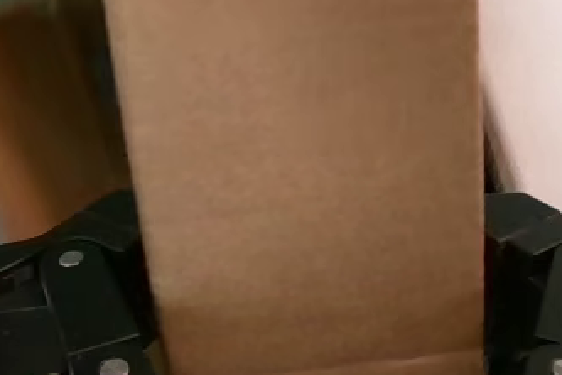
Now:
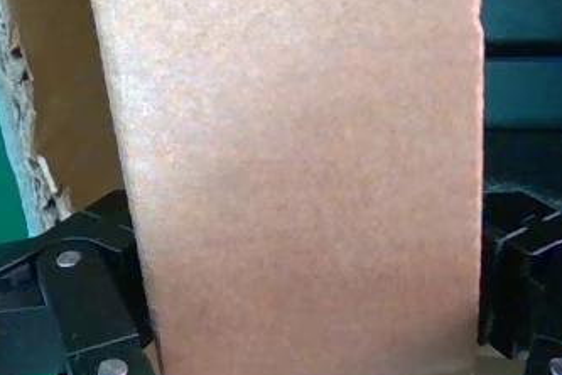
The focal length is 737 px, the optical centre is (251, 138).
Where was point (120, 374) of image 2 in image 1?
on the gripper
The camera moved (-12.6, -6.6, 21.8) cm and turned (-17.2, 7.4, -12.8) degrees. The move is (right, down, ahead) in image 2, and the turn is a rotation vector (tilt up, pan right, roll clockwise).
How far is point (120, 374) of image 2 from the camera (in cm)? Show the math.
Same point in image 1: it moves with the camera, so can't triangulate
Estimated depth ≈ 9.4 cm
